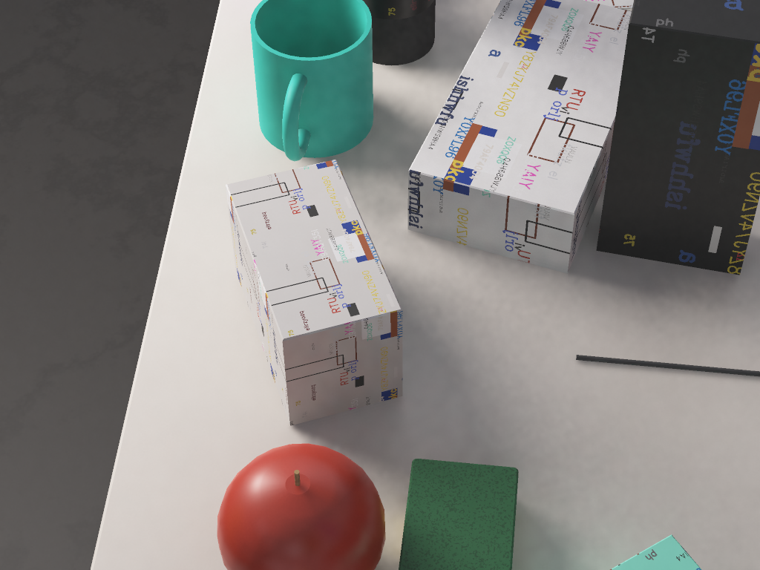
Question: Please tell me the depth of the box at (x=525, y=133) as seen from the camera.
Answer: 92.5 centimeters

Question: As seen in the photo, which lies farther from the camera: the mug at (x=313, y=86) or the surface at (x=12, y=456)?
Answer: the surface at (x=12, y=456)

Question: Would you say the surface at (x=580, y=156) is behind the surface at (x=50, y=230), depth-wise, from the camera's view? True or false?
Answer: false

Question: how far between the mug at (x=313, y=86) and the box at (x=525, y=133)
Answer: 13.5 centimeters

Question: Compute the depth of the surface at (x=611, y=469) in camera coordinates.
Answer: 82.5 centimeters

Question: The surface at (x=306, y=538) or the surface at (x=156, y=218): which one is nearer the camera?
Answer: the surface at (x=306, y=538)

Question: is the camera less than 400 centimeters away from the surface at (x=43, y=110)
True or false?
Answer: true

